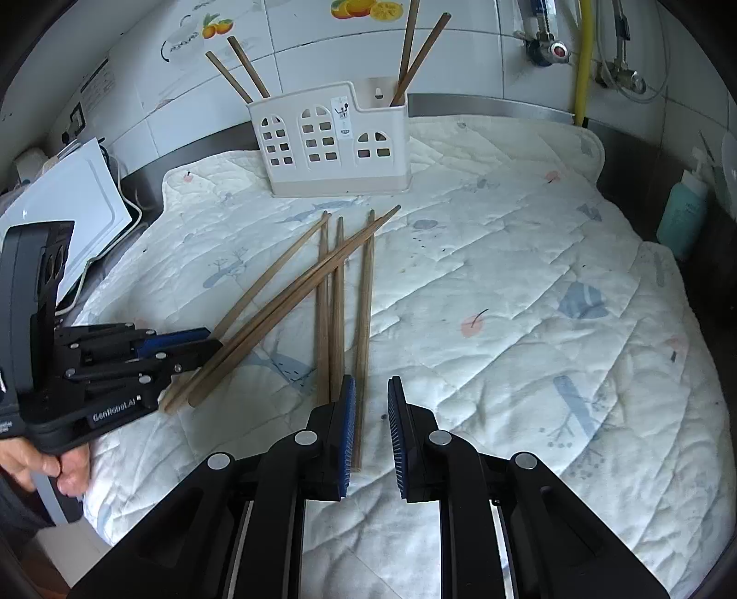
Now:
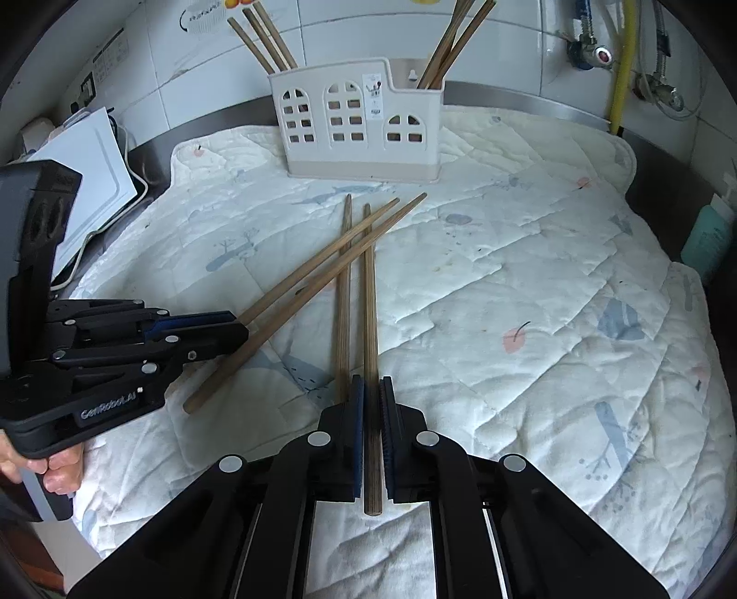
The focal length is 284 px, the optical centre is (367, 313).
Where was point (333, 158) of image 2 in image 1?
[311, 178]
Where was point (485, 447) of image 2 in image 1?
[447, 420]
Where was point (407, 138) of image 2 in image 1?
[376, 153]
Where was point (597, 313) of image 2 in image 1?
[557, 296]
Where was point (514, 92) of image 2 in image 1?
[478, 97]
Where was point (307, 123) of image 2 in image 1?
[285, 147]
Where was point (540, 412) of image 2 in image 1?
[497, 387]
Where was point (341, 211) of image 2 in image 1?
[319, 226]
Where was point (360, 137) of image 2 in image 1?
[334, 156]
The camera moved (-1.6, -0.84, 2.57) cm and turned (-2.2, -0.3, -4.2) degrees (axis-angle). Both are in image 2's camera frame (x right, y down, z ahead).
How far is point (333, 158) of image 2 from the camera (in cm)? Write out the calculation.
Match in image 1: (311, 178)
Lens distortion: too large to triangulate
Depth: about 28.9 cm
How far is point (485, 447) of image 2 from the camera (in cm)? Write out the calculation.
Match in image 1: (447, 420)
Lens distortion: too large to triangulate
Depth: about 10.9 cm
